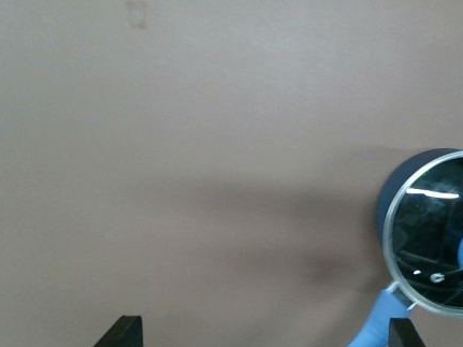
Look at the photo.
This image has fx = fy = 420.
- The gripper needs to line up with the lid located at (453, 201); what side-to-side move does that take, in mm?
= 167 right
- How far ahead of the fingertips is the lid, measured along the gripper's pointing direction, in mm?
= 243
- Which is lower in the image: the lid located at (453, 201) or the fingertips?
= the fingertips
